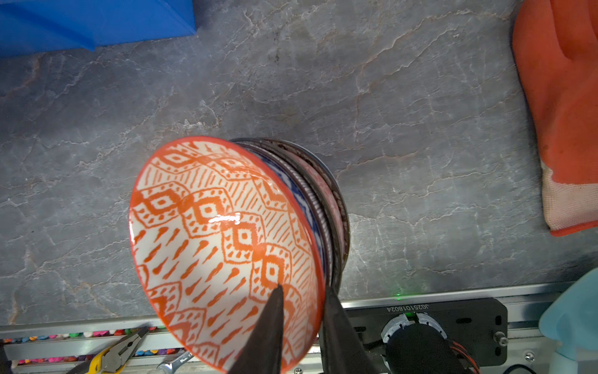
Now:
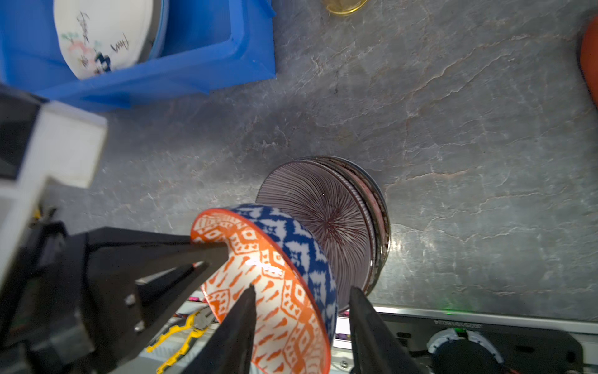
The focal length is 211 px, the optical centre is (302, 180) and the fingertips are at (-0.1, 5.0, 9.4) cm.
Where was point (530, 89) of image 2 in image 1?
[472, 68]
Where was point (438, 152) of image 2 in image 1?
[388, 133]
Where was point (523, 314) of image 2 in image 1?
[462, 289]
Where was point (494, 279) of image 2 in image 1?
[439, 259]
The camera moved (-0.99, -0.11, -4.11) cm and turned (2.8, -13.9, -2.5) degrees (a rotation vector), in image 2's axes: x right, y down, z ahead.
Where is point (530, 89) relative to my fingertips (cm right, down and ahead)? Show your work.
Same point in image 1: (472, 68)
Lens distortion: small
Corrected for the turn = (472, 68) rotated by (-2.8, 13.9, 2.5) degrees = (579, 62)
Disparity in x = 579 - 530 = 49 px
Pixels from centre = 579 - 302 = 277 px
Depth = (focal length × move right - pixels from centre × move ahead) / disparity = (211 × (-0.99) - 277 × (-4.11)) / 49 = (-208.89 - (-1138.47)) / 49 = 929.58 / 49 = 19.0 cm
Right of the camera ≈ 20.7 cm
Down from the camera ≈ -7.7 cm
Offset = (right, down, depth) - fingertips = (20.7, -7.7, 19.0) - (-0.1, 5.0, 9.4) = (20.8, -12.7, 9.6) cm
If I closed now, would that point be between the fingertips? no
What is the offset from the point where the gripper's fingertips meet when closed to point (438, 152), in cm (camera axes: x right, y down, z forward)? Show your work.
Same point in image 1: (388, 133)
Lens distortion: small
Corrected for the turn = (388, 133) rotated by (-2.8, 13.9, 2.5) degrees = (457, 143)
Disparity in x = 457 - 438 = 19 px
Pixels from centre = 457 - 302 = 155 px
Depth = (focal length × move right - pixels from centre × move ahead) / disparity = (211 × (-0.99) - 155 × (-4.11)) / 19 = (-208.89 - (-637.05)) / 19 = 428.16 / 19 = 22.5 cm
Right of the camera ≈ 14.5 cm
Down from the camera ≈ -2.7 cm
Offset = (right, down, depth) - fingertips = (14.5, -2.7, 22.5) - (-0.1, 5.0, 9.4) = (14.6, -7.7, 13.1) cm
If I closed now, would that point be between the fingertips? no
